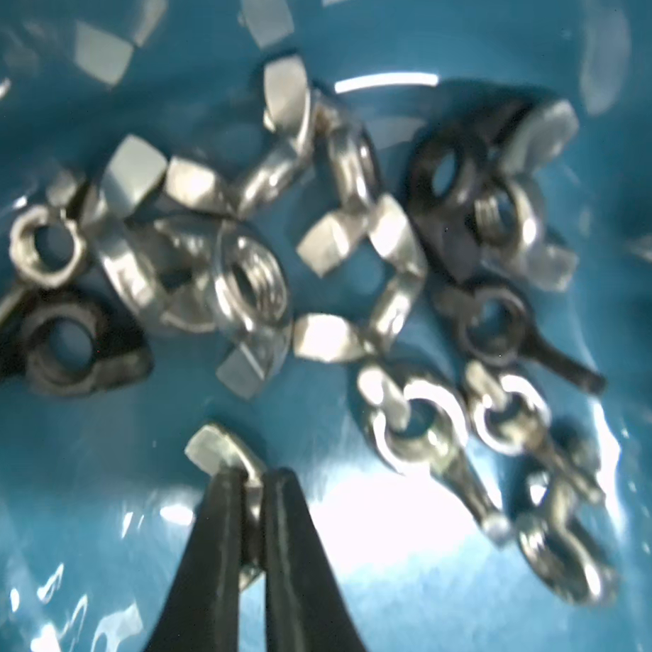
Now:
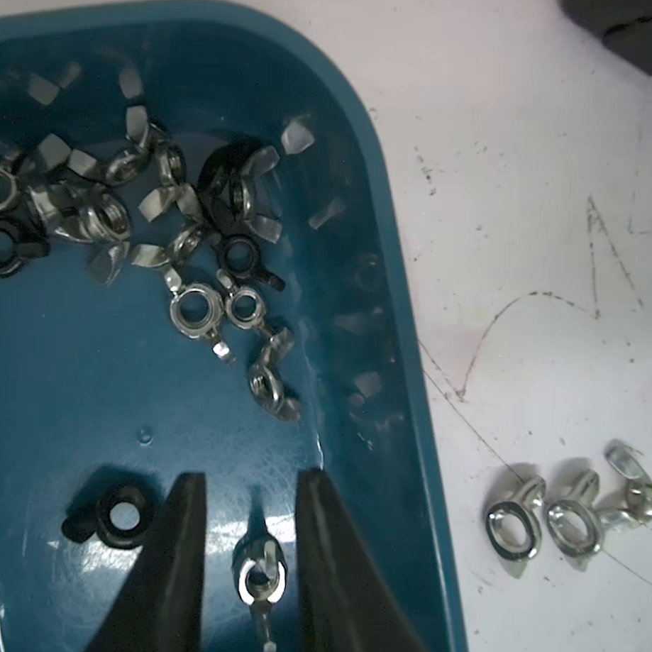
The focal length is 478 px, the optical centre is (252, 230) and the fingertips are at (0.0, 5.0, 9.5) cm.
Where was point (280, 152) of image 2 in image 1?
[579, 114]
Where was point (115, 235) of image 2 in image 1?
[264, 316]
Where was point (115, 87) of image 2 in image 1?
[236, 27]
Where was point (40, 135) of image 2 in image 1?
[109, 143]
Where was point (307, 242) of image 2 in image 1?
[628, 282]
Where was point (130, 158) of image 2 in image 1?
[282, 169]
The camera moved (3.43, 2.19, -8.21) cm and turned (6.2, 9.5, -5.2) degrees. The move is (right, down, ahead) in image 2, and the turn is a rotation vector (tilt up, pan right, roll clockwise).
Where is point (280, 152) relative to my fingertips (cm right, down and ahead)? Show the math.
In image 1: (579, 114)
Lens distortion: small
Corrected for the turn = (579, 114) rotated by (-6.2, -9.5, 5.2) degrees = (475, 199)
Parallax in x = 475 - 280 = 195 px
Pixels from centre = 475 - 252 = 223 px
Depth = (focal length * move right - pixels from centre * move ahead) / parallax = (478 * 3.43 - 223 * (-8.21)) / 195 = (1639.54 - (-1830.83)) / 195 = 3470.37 / 195 = 17.8 cm
Right of the camera ~ 1.0 cm
Down from the camera ~ -2.7 cm
Offset = (right, down, depth) - fingertips = (1.0, -2.7, 17.8) - (0.0, 5.0, 9.5) = (1.0, -7.7, 8.3) cm
Between the fingers? no
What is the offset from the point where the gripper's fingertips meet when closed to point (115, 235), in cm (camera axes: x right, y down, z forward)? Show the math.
In image 1: (264, 316)
Lens distortion: small
Corrected for the turn = (264, 316) rotated by (-6.2, -9.5, 5.2) degrees = (173, 369)
Parallax in y = 369 - 235 = 134 px
Pixels from centre = 369 - 230 = 139 px
Depth = (focal length * move down - pixels from centre * move ahead) / parallax = (478 * 2.19 - 139 * (-8.21)) / 134 = (1046.82 - (-1141.19)) / 134 = 2188.01 / 134 = 16.3 cm
Right of the camera = (x - centre x) * depth / focal length = (115 - 252) * 16.3 / 478 = -4.7 cm
Down from the camera = (y - centre y) * depth / focal length = (235 - 230) * 16.3 / 478 = 0.2 cm
Offset = (right, down, depth) - fingertips = (-4.7, 0.2, 16.3) - (0.0, 5.0, 9.5) = (-4.7, -4.8, 6.8) cm
Between the fingers? no
